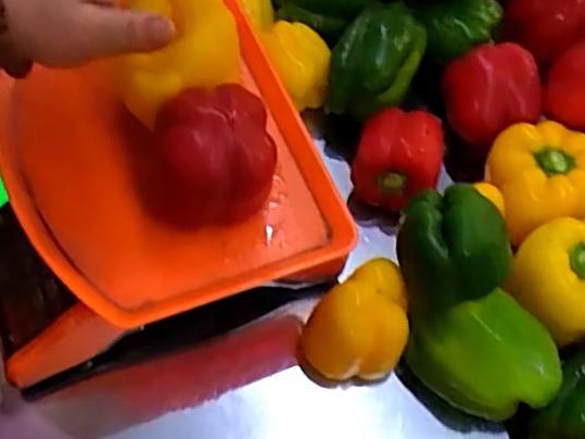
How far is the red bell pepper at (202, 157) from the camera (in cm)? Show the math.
Opposite edges: (211, 87), (210, 227)
True span ≈ 9.6 cm
Span in the image = √((211 - 210)² + (227 - 87)²) = 140 px
Focal length ≈ 680 px
Depth = focal length × true span / span in the image = 680 × 9.6 / 140 = 46.6 cm
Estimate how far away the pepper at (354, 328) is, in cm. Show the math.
Opposite edges: (372, 259), (372, 383)
True span ≈ 9.9 cm
Span in the image = 383 - 259 = 124 px
Depth = focal length × true span / span in the image = 680 × 9.9 / 124 = 54.3 cm
